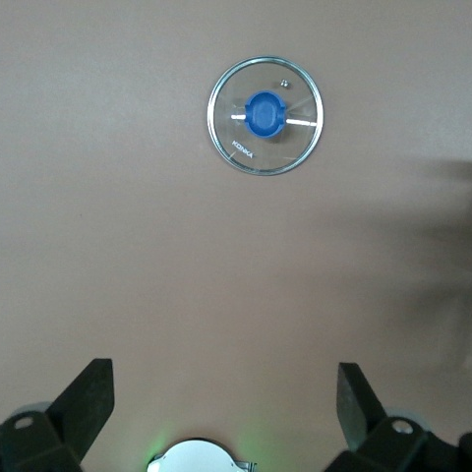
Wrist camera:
Q: For the hand to aim right at the lid at (265, 107), up or down according to its camera?
A: up
Q: Which side would I find the lid at (265, 107) on relative to my fingers, left or right?
A: right
Q: Along the direction of approach, how far does the lid at (265, 107) lie ahead of the tips? In m, please.
A: around 0.38 metres
